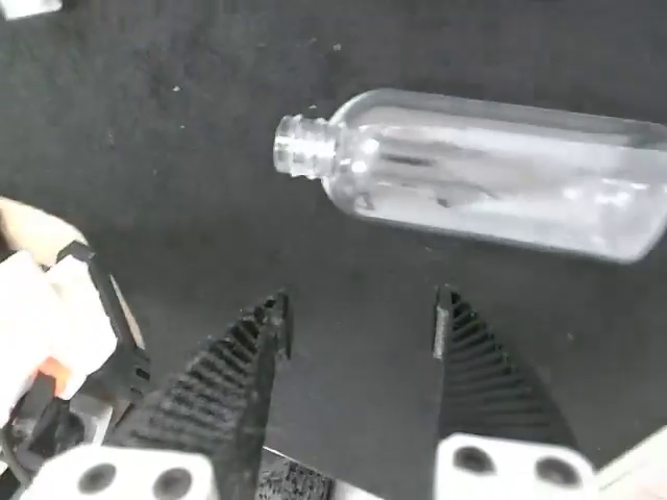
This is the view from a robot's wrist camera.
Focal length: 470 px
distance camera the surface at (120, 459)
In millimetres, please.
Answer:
roughly 77 millimetres
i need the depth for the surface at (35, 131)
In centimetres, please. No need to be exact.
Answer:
roughly 19 centimetres
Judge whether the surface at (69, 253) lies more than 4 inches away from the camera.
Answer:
yes
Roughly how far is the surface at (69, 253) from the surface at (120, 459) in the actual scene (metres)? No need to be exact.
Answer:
roughly 0.17 metres
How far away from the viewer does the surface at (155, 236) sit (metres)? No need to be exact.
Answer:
roughly 0.21 metres
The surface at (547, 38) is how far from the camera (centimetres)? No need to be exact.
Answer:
roughly 15 centimetres
